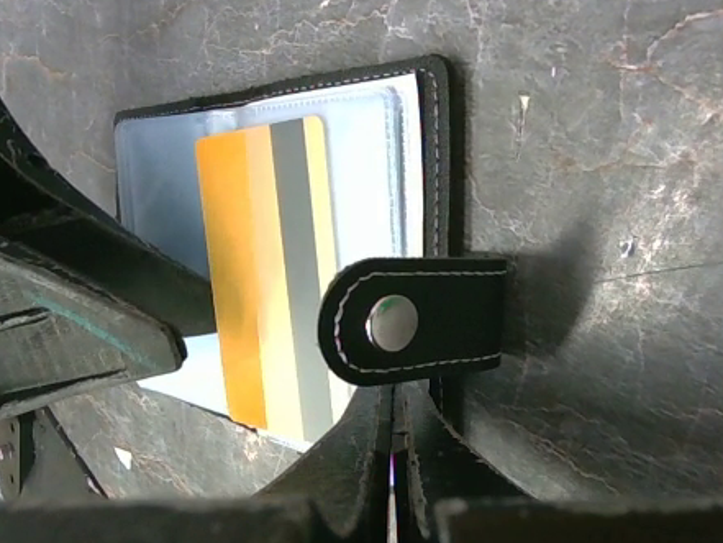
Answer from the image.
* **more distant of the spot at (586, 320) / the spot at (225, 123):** The spot at (225, 123)
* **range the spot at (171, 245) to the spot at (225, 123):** 5.2cm
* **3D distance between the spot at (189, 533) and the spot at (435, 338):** 8.3cm
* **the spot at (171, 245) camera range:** 21.7cm
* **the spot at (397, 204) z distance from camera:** 14.2cm
